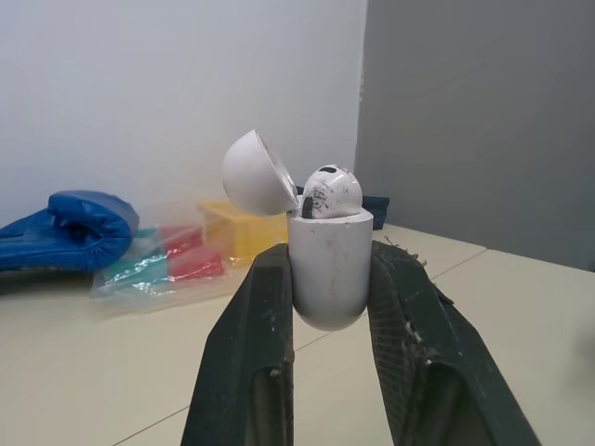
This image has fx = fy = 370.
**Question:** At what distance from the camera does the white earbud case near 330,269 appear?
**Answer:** Roughly 3.2 inches.

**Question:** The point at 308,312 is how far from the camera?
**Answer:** Roughly 3.3 inches.

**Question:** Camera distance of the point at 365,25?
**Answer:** 36.4 inches, roughly.

